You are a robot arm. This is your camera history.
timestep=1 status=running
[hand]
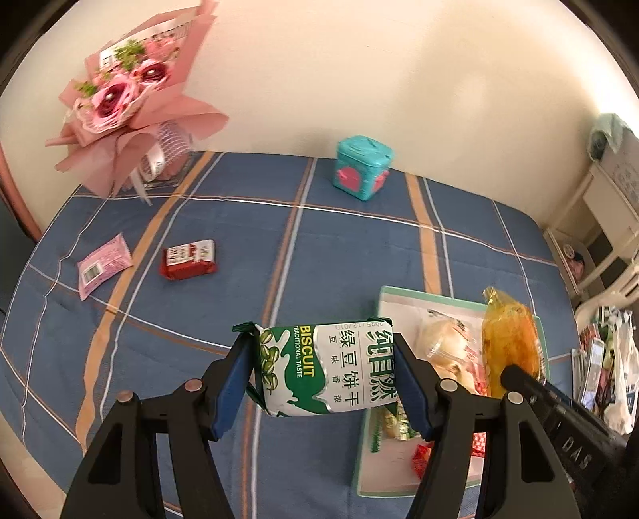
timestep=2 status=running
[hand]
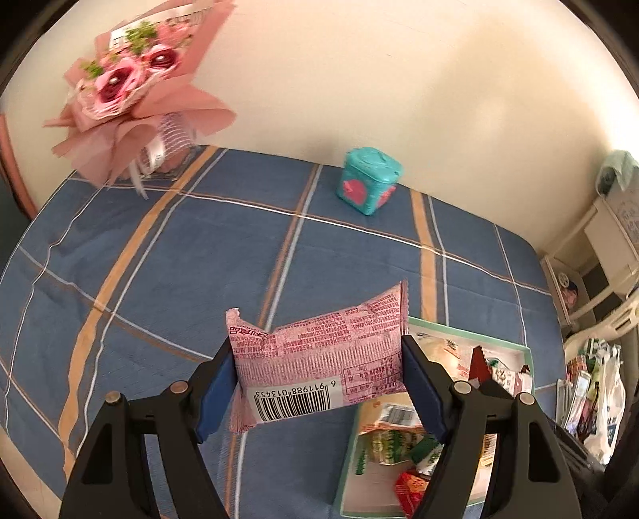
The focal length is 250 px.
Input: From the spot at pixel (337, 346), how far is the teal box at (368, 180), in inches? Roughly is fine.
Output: About 12 inches.
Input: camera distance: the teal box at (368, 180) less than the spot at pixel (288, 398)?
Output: no
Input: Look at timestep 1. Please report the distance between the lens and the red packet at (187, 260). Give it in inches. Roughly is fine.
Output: The red packet at (187, 260) sits about 11 inches away.
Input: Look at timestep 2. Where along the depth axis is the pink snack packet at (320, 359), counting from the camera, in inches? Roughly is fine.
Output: Looks like 4 inches.
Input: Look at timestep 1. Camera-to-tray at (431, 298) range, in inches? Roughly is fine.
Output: Roughly 11 inches.
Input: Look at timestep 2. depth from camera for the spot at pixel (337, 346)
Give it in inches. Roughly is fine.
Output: Maybe 4 inches.
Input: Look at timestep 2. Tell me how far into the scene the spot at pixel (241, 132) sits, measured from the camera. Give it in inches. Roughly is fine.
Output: Its depth is about 16 inches.
